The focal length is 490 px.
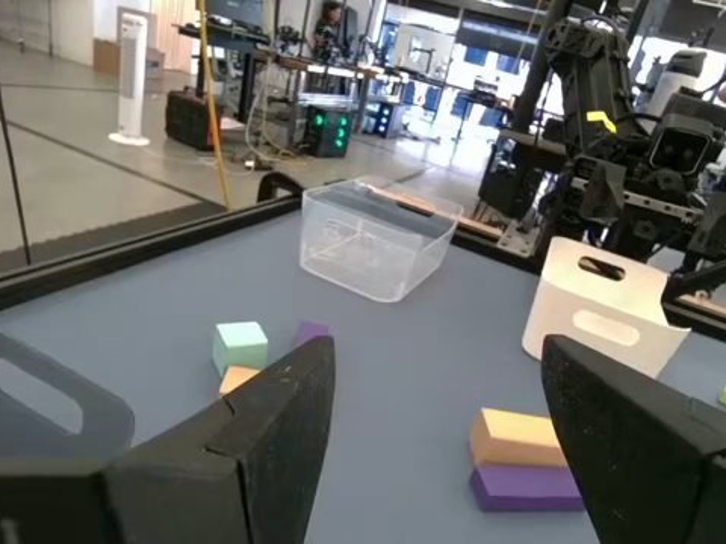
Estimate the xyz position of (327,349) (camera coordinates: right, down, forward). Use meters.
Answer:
(-0.007, 0.016, 0.098)

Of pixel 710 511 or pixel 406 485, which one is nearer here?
pixel 710 511

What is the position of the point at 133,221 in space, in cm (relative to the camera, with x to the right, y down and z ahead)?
(-116.1, -25.8, 255.9)

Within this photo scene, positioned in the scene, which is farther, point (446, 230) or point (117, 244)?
point (446, 230)

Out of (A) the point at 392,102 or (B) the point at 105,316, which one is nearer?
(B) the point at 105,316

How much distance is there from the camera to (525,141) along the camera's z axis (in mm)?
1137

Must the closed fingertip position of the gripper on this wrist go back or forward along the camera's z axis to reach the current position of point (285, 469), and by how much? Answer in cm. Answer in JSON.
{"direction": "back", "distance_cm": 3.5}

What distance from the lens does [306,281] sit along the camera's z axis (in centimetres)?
51.9

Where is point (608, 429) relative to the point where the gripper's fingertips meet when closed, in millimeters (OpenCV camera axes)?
(23, 5, -32)

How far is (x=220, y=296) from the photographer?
45.4 centimetres

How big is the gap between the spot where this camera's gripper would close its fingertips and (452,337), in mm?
375

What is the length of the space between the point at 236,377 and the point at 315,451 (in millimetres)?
256

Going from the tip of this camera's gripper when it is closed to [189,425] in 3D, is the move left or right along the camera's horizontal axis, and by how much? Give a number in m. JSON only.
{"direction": "left", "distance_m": 0.040}

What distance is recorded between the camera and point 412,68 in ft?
13.435

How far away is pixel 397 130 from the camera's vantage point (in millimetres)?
4315

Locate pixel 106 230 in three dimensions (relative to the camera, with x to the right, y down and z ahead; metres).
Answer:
(-1.215, -0.198, 2.397)

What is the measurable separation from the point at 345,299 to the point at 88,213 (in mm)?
2480

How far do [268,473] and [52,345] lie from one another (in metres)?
0.342

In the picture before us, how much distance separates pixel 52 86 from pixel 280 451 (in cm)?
580.1

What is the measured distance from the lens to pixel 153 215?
2.694 m

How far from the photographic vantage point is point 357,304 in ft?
1.630

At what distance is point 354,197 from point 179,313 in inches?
12.41

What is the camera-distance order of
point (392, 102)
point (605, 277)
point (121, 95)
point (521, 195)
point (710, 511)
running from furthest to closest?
point (392, 102) → point (121, 95) → point (521, 195) → point (605, 277) → point (710, 511)

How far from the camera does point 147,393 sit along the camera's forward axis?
1.057ft

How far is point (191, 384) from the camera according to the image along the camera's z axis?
339mm

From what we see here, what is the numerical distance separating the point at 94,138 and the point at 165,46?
156.3 centimetres

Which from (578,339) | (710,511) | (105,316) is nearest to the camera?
(710,511)
